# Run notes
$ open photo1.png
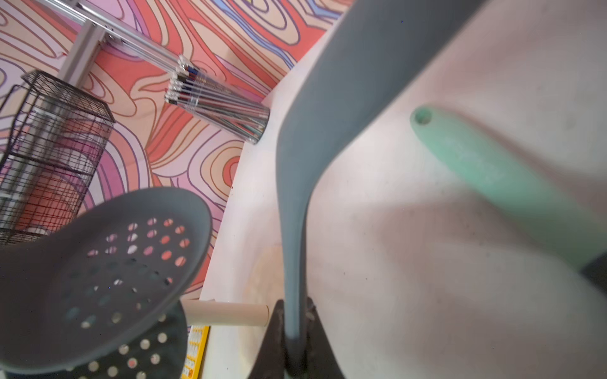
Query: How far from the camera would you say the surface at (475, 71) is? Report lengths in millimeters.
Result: 129 mm
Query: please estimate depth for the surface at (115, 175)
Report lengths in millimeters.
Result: 481 mm
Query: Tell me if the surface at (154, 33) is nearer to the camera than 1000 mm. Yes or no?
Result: yes
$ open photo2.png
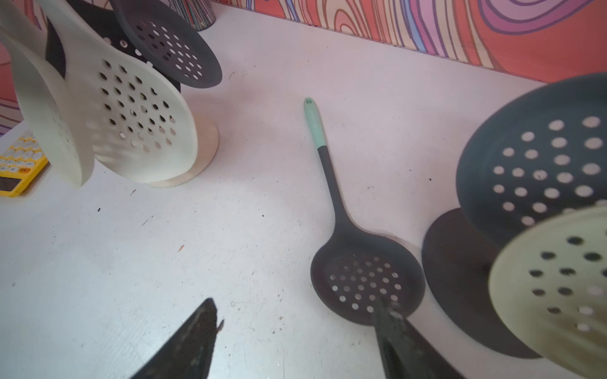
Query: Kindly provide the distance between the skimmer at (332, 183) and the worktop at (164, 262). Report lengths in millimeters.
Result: 235 mm
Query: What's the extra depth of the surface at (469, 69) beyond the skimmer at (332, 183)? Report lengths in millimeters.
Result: 88 mm
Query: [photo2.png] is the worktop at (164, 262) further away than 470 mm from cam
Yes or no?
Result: no
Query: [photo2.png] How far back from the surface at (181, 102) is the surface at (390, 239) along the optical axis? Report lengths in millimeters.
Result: 49 mm
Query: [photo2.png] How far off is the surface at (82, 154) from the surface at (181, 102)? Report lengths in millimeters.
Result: 87 mm
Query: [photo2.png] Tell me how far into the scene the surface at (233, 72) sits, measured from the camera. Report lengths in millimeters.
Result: 428 mm
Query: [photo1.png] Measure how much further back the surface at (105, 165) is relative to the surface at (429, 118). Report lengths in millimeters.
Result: 338 mm
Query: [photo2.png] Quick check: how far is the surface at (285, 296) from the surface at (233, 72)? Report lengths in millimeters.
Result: 398 mm
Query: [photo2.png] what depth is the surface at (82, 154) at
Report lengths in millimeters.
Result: 171 mm
